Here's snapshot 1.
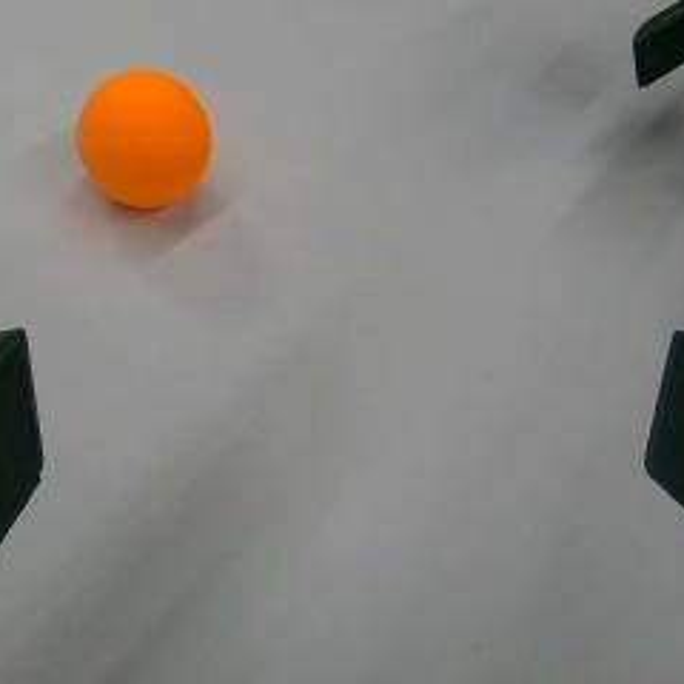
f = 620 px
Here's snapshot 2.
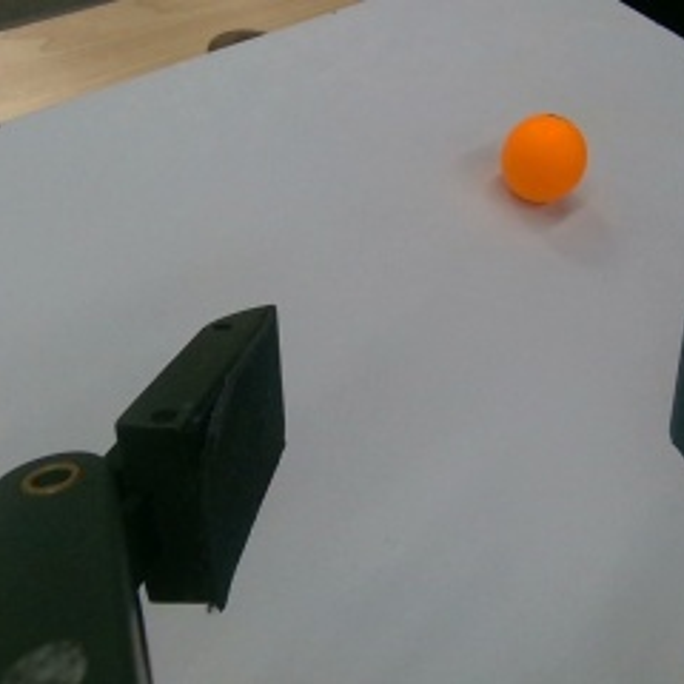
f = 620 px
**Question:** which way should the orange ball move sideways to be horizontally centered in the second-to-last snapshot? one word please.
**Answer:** right

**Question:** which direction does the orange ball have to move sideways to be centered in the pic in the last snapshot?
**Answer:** left

